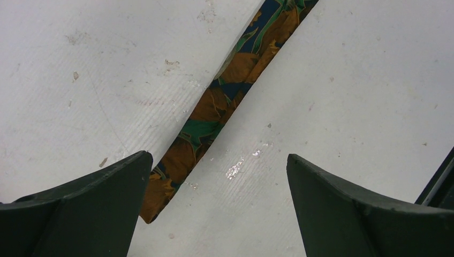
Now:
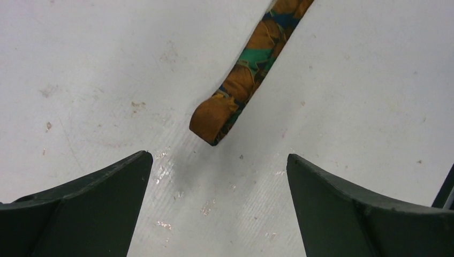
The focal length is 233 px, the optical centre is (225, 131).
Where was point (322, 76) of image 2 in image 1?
[353, 55]
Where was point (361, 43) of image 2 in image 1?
[393, 25]
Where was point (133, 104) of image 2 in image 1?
[166, 61]
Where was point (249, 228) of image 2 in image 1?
[269, 193]
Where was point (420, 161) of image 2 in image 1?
[425, 144]
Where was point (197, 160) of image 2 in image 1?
[227, 125]
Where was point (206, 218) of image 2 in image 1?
[231, 181]
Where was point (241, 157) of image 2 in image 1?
[269, 125]
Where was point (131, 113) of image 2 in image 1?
[165, 71]
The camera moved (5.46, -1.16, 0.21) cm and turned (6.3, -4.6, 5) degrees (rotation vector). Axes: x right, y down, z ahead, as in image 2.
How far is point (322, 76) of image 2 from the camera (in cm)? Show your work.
Same point in image 1: (353, 55)
Lens distortion: small
With the camera's turn undone = (353, 55) rotated by (-6.3, 4.6, -5) degrees = (368, 68)
Disparity in x = 368 - 322 = 46 px
Pixels from centre = 368 - 225 = 143 px
Depth = (focal length * move right - pixels from centre * move ahead) / disparity = (233 * 5.46 - 143 * 0.21) / 46 = (1272.18 - 30.03) / 46 = 1242.15 / 46 = 27.0 cm
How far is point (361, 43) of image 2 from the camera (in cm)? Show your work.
Same point in image 1: (393, 25)
Lens distortion: small
With the camera's turn undone = (393, 25) rotated by (-6.3, 4.6, -5) degrees = (405, 34)
Disparity in x = 405 - 361 = 44 px
Pixels from centre = 405 - 225 = 180 px
Depth = (focal length * move right - pixels from centre * move ahead) / disparity = (233 * 5.46 - 180 * 0.21) / 44 = (1272.18 - 37.8) / 44 = 1234.38 / 44 = 28.1 cm
